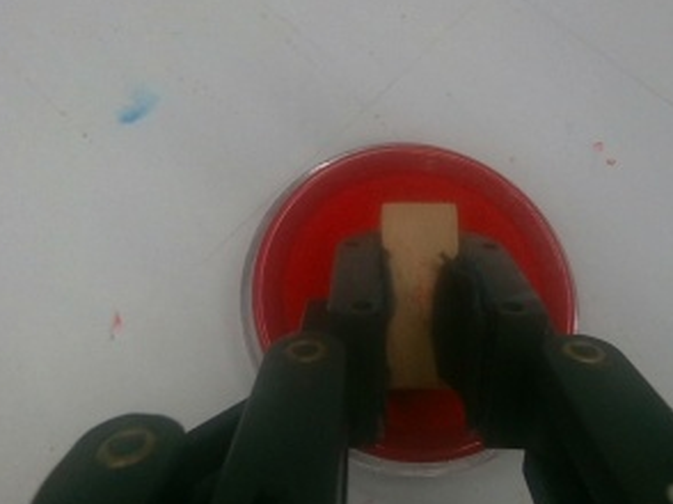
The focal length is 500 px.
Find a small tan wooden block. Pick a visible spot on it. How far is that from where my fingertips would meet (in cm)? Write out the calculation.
Where the fingertips would meet: pixel (413, 289), depth ~ 11.2 cm
Small tan wooden block: pixel (420, 225), depth ~ 9.5 cm
Ahead = object depth - fingertip depth = 9.5 - 11.2 = -1.7 cm
Right of the fingertips ~ 0.0 cm
Down from the fingertips ~ -1.3 cm
Straight-line distance = sqrt(ahead**2 + right**2 + down**2) = sqrt((-1.7)**2 + 0.0**2 + (-1.3)**2) = 2.1 cm
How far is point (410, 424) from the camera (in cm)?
10.4
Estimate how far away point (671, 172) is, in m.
0.154
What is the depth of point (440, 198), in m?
0.125
